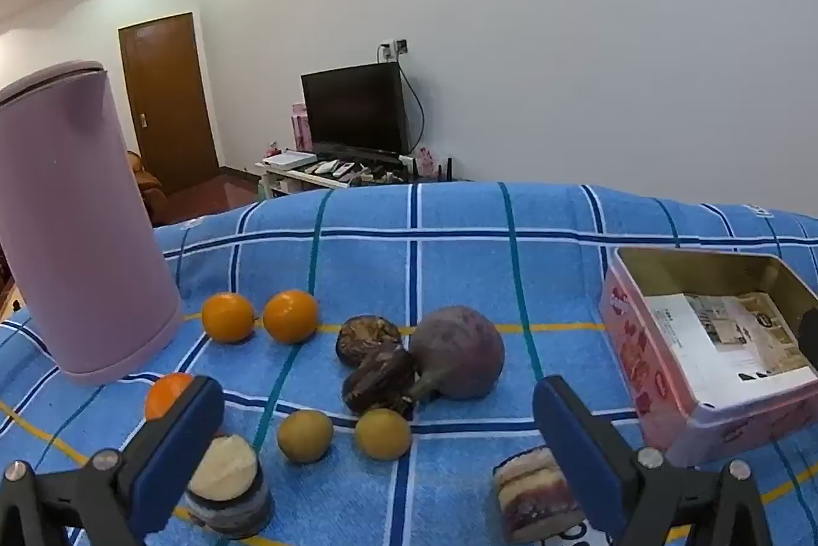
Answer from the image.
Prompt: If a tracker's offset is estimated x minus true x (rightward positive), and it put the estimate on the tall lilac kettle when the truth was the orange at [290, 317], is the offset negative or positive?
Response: negative

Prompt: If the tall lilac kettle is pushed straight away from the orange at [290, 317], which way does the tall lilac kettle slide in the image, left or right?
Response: left

